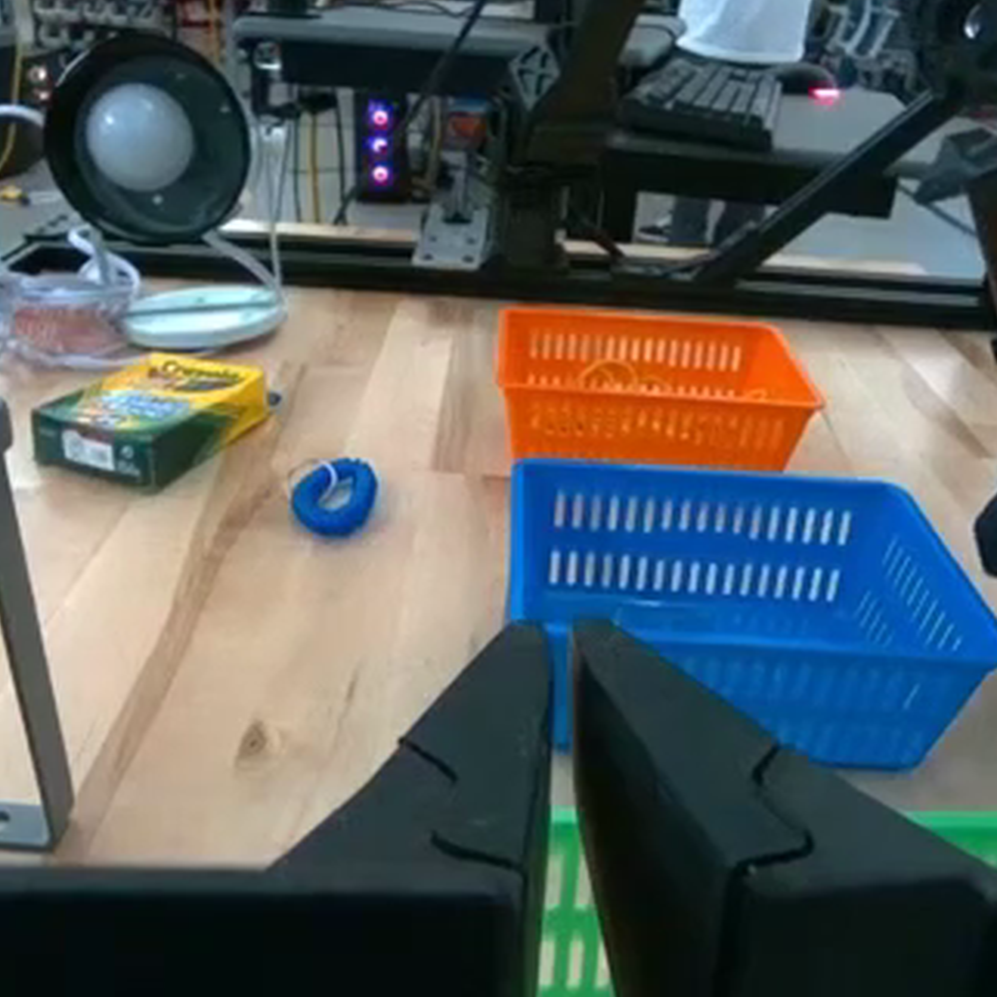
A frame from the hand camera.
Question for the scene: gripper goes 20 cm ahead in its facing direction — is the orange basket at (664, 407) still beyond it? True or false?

True.

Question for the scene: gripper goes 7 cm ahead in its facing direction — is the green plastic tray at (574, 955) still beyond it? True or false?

True.

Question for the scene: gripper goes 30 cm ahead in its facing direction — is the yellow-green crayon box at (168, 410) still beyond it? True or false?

True.

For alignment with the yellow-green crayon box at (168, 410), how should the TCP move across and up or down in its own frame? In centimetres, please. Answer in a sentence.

The alignment correction needed for the yellow-green crayon box at (168, 410) in the gripper's own frame is 16 cm left and 8 cm down.

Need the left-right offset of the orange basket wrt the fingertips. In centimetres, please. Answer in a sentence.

The left/right displacement of the orange basket relative to the tool tip is 8 cm right.

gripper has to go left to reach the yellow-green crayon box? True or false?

True.

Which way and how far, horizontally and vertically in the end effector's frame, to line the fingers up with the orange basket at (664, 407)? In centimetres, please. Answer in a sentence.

In gripper coordinates, pointing the fingers straight at the orange basket at (664, 407) calls for a shift of 8 cm right and 7 cm down.

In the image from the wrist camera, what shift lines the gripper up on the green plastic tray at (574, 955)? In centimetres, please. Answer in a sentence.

To center the green plastic tray at (574, 955) on the tool axis, the gripper moves 2 cm right and 14 cm down.

